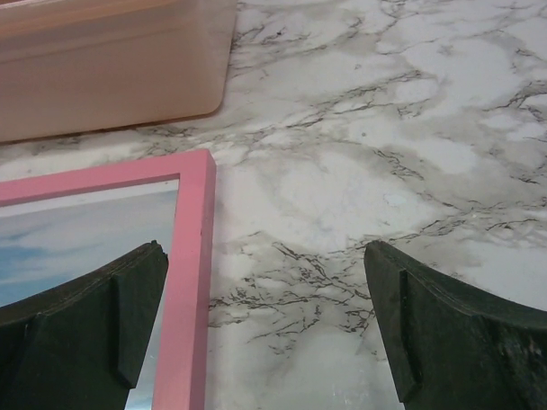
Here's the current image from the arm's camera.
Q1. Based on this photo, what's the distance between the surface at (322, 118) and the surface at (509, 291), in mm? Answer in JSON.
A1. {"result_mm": 180}

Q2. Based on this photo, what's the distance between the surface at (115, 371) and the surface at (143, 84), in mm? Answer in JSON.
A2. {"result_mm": 232}

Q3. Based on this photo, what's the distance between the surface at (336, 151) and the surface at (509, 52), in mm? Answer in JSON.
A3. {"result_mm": 182}

